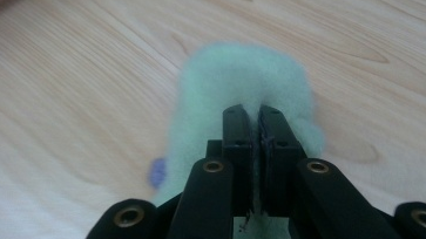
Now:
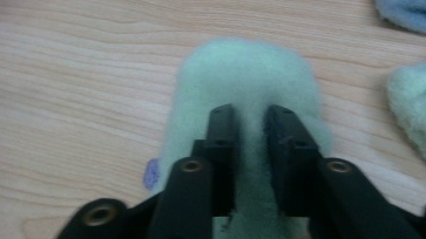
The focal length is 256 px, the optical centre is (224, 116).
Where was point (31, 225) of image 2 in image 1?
out of view
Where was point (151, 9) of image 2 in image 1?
[122, 167]
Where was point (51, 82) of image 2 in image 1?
out of view
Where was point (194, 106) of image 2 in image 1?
moved
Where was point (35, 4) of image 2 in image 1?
out of view
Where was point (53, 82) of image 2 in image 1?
out of view
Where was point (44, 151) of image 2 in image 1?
out of view
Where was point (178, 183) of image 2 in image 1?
on the gripper
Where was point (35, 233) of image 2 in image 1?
out of view
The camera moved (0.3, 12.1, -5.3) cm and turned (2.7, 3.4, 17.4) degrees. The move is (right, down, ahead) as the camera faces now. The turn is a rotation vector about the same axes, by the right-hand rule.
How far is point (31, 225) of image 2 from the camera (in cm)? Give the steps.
Match in image 1: out of view, so can't triangulate
Depth by eye ~ 11.3 cm
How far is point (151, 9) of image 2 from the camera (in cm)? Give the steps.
Match in image 1: (122, 167)
Lens distortion: small
With the camera's turn undone = (122, 167) rotated by (-2.7, -3.4, -17.4) degrees = (125, 213)
Disparity in y = 213 - 9 = 204 px
Pixels from centre = 213 - 116 = 97 px
Depth = (focal length * move down - pixels from centre * move ahead) / disparity = (256 * 12.1 - 97 * (-5.3)) / 204 = (3097.6 - (-514.1)) / 204 = 3611.7 / 204 = 17.7 cm
